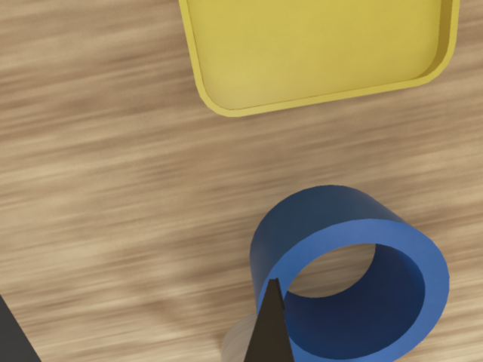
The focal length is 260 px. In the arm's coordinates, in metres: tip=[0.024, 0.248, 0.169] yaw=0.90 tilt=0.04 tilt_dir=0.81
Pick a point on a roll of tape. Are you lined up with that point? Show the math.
Roll of tape: pixel (369, 304)
Where the gripper would land: (319, 208)
Offset right in the image: about 0.031 m
Offset up in the image: about -0.061 m
Image right, in the arm's axes = (cos(yaw), sin(yaw)) = (cos(0.90), sin(0.90)) = (0.622, 0.783)
Image up, in the arm's axes = (-sin(yaw), cos(yaw)) = (-0.783, 0.622)
Move = offset right * image right + offset up * image up = 0.031 * (0.622, 0.783) + (-0.061) * (-0.783, 0.622) = (0.067, -0.014) m
New position = tip + move = (0.024, 0.248) + (0.067, -0.014) = (0.091, 0.234) m
Distance to move = sqrt(0.067^2 + (-0.014)^2) = 0.068 m
Lined up (within 0.02 m)? 0.068 >= 0.02, so no
